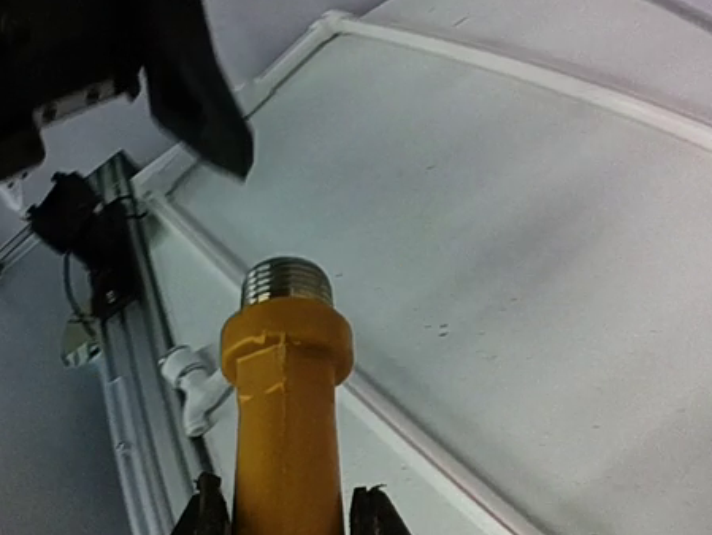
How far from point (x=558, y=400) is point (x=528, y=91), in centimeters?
~35.1 cm
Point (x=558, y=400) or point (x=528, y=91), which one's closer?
point (x=558, y=400)
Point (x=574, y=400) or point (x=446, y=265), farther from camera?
point (x=446, y=265)
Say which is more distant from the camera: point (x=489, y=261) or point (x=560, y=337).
point (x=489, y=261)
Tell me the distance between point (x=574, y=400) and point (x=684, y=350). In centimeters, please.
~9.6 cm
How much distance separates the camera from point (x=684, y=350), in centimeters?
~37.1 cm
